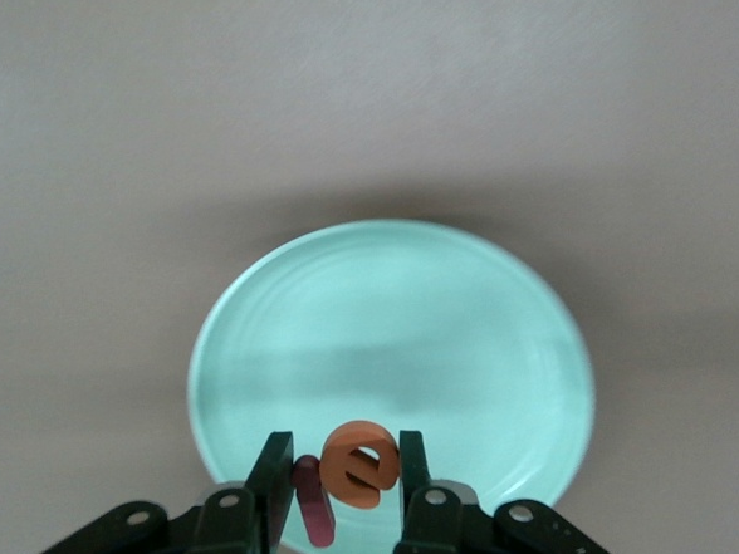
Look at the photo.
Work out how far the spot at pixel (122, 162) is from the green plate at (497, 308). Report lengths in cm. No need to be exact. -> 20 cm
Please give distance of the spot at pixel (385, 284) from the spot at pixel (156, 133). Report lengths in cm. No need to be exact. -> 13 cm
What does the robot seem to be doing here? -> It seems to be holding small pieces in its gripper over a dish, perhaps to put them down there.
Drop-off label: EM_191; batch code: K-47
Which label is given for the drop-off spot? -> EM_191
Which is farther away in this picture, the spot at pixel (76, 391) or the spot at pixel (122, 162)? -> The spot at pixel (76, 391)
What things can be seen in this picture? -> A turquoise plate, an orange letter e, a dark pink rod-like piece and black gripper fingers on a plain pale surface.
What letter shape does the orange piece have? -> A lowercase e
